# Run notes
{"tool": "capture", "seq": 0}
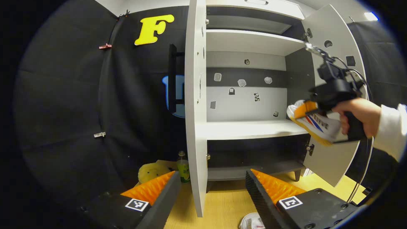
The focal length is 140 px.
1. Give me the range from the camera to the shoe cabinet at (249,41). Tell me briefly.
Estimated at 47.8 cm.
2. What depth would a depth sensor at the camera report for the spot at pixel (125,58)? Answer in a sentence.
It's about 77.1 cm away.
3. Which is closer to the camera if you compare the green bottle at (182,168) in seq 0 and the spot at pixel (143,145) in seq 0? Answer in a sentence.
The green bottle at (182,168) in seq 0 sits closer.
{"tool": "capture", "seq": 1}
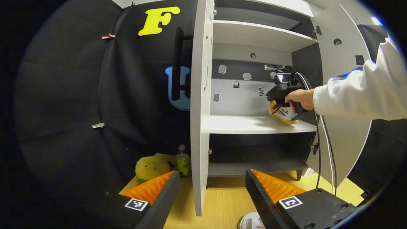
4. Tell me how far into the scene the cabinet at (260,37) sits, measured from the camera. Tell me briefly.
Somewhere near 46.0 cm.
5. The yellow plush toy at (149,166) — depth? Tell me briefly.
Close to 53.5 cm.
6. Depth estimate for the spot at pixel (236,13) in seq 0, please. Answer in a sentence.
I'd estimate 43.3 cm.
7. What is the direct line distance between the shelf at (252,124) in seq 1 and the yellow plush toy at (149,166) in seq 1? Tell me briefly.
Around 49.8 cm.
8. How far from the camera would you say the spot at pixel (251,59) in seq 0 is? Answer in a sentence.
The spot at pixel (251,59) in seq 0 sits about 65.9 cm away.
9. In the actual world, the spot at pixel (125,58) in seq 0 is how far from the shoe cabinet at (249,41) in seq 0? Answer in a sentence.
That's roughly 83.0 cm.
